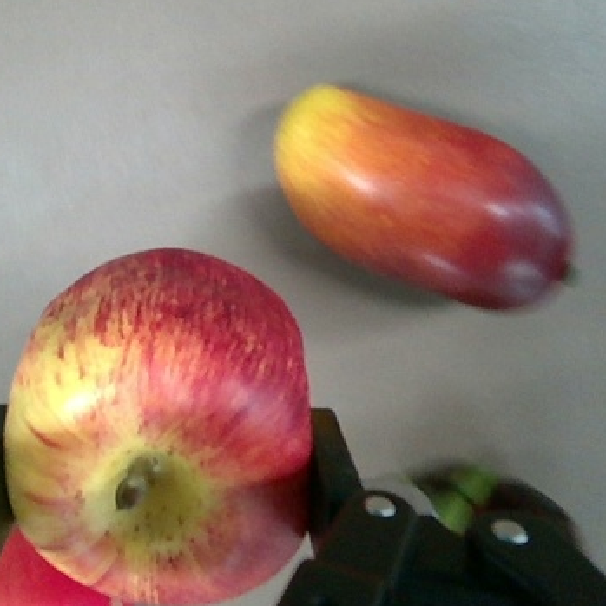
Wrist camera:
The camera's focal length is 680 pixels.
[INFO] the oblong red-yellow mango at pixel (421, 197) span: 0.116 m.
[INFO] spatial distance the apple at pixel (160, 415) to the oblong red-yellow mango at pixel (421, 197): 0.147 m.
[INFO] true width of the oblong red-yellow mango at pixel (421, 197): 0.060 m.
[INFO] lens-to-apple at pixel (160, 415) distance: 0.122 m.
